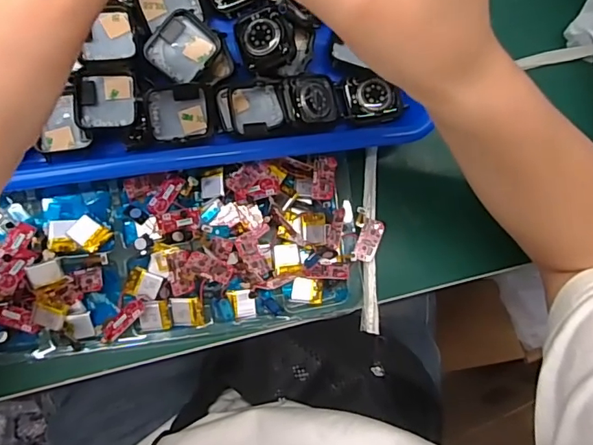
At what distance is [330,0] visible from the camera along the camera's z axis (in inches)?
5.78

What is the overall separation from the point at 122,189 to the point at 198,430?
0.702 feet

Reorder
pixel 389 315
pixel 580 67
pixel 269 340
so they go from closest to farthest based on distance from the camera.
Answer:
pixel 580 67
pixel 269 340
pixel 389 315

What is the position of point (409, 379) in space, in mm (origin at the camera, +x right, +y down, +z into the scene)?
(105, 145, 448)

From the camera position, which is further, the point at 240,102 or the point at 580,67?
the point at 580,67

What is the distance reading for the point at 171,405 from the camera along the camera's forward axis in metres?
0.487

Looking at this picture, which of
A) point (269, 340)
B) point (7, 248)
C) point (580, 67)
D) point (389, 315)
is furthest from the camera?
point (389, 315)

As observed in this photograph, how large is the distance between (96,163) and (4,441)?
676mm

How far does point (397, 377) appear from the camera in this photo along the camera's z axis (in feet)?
1.449

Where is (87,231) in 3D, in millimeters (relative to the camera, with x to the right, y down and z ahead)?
(-131, 6, 306)

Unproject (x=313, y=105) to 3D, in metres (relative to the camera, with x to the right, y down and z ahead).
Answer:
(0.011, -0.075, 0.313)

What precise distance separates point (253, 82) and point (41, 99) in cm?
18.3

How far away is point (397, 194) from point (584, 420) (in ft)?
0.603

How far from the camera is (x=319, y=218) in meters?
0.325

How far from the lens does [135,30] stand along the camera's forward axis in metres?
0.298

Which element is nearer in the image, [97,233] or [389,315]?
[97,233]

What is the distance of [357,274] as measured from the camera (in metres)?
0.333

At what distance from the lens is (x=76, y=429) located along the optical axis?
0.479 metres

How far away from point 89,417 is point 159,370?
7.5 centimetres

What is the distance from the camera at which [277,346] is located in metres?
0.439

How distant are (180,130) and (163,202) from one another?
47 millimetres

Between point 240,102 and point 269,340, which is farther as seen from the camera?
point 269,340

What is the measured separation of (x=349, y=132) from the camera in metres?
0.337
